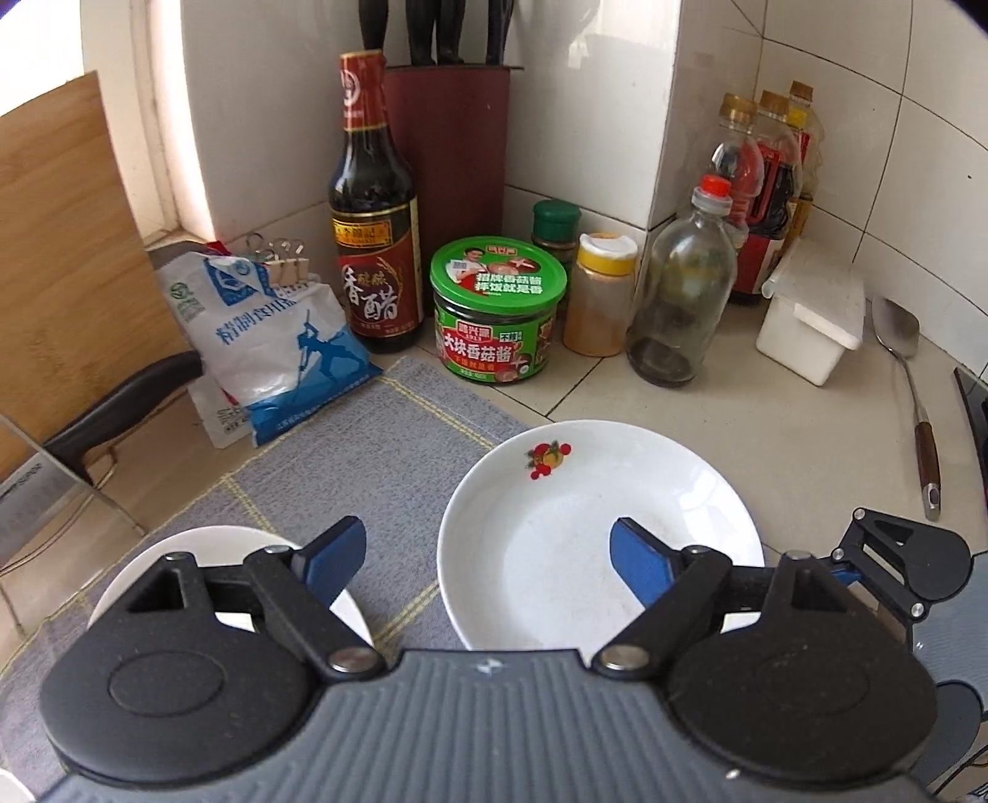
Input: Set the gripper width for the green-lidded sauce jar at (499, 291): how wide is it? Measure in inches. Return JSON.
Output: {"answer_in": 3.5}
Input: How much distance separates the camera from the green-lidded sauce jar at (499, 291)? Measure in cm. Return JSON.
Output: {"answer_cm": 32.0}
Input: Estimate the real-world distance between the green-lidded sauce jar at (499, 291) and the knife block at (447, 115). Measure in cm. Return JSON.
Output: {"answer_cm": 15.3}
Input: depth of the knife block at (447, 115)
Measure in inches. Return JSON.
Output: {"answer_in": 12.1}
